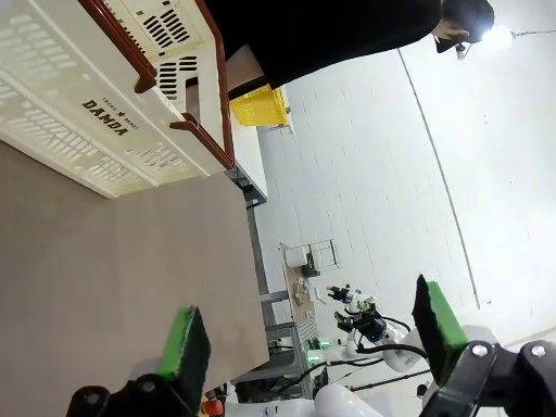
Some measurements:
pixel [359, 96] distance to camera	434.6 cm.
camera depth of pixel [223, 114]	56.8 cm.
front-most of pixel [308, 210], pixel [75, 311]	Pixel [75, 311].
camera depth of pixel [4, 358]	30.6 cm.
